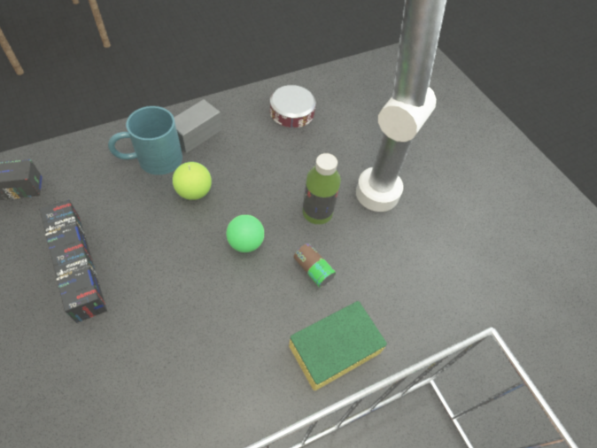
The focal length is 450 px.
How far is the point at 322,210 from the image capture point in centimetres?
70.3

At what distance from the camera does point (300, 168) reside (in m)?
0.799

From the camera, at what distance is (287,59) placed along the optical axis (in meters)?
2.125

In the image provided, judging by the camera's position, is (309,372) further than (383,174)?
No

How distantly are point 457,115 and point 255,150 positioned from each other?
413 mm

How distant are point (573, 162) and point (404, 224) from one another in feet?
5.026

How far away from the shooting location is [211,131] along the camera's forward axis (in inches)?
32.03

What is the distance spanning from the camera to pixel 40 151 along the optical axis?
0.780 metres

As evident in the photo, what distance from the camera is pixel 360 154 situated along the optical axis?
2.715 feet

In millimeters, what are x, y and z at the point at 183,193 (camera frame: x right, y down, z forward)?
(-180, -48, 713)

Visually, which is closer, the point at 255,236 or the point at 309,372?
the point at 309,372

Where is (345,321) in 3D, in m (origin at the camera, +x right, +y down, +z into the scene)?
(0.064, 0.133, 0.609)

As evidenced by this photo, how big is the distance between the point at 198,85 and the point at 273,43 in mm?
450

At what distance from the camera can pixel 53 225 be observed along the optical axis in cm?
65.2

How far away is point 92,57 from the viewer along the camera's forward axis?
2036 mm

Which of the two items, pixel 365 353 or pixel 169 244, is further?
pixel 169 244

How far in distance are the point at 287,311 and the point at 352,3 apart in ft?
7.253
